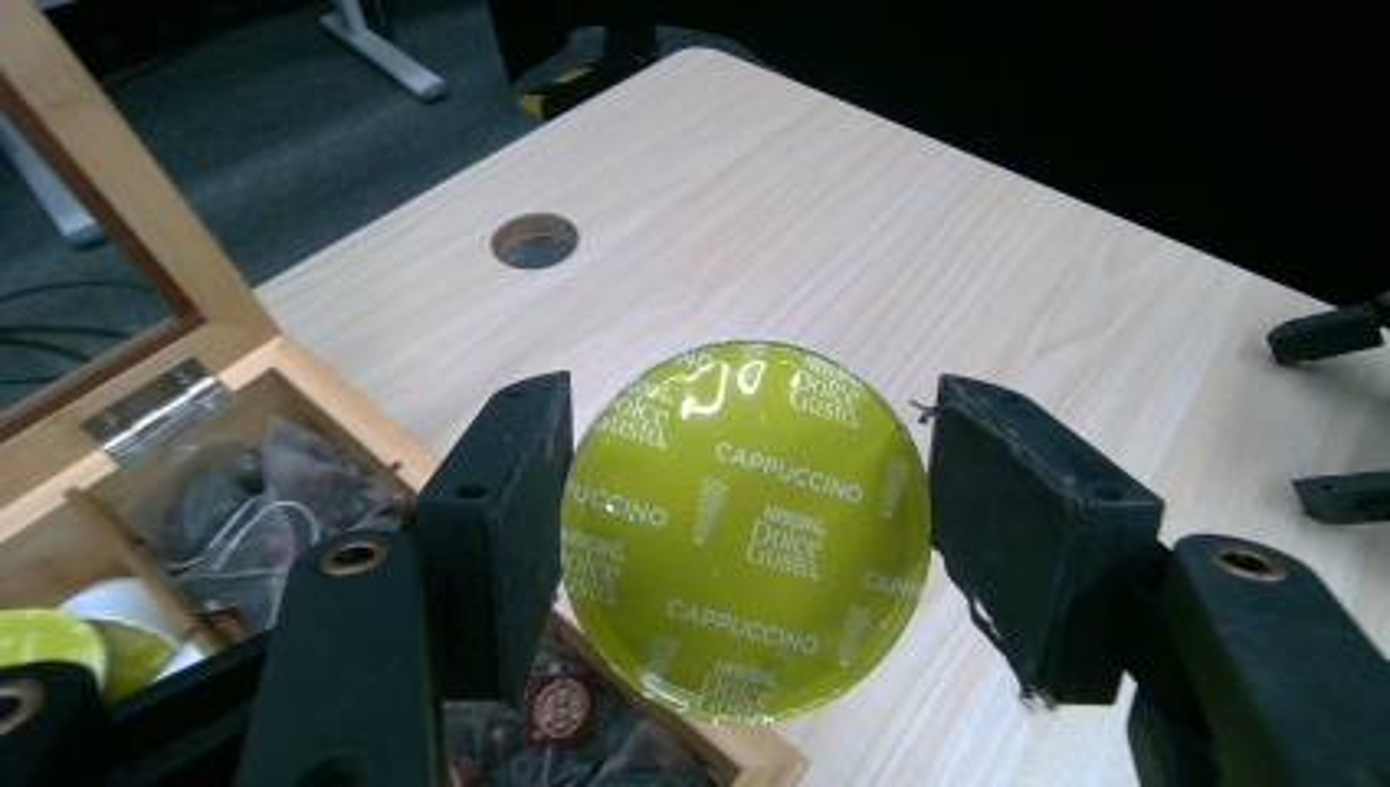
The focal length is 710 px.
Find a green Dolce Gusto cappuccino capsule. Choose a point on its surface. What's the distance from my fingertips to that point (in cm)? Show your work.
Where the fingertips would meet: at (755, 441), depth: about 11.4 cm
Green Dolce Gusto cappuccino capsule: at (745, 513), depth: about 8.5 cm
Ahead = object depth - fingertip depth = 8.5 - 11.4 = -2.9 cm
Right of the fingertips: about -0.4 cm
Down from the fingertips: about 0.7 cm
Distance = sqrt(ahead^2 + right^2 + down^2) = sqrt((-2.9)^2 + (-0.4)^2 + 0.7^2) = 3.0 cm
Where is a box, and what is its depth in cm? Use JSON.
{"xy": [214, 372], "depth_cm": 25.0}
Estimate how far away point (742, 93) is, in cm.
51.5
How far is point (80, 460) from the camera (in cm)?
22.7
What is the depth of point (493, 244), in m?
0.412
